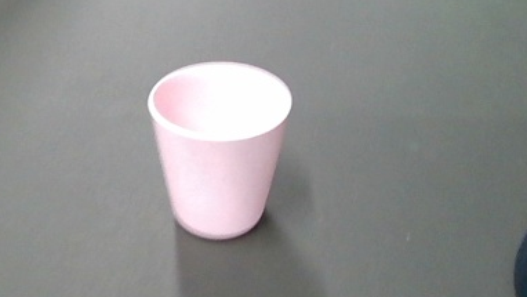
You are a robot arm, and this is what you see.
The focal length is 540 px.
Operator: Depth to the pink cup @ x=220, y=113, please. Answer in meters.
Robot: 0.323 m
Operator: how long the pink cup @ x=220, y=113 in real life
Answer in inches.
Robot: 4.1 in
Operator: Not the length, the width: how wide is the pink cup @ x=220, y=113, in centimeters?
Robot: 6.4 cm
